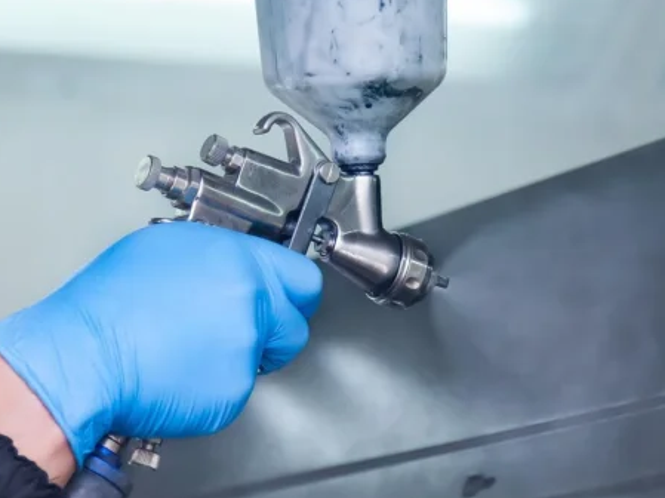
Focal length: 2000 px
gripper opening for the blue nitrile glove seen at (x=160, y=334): 9.0 cm
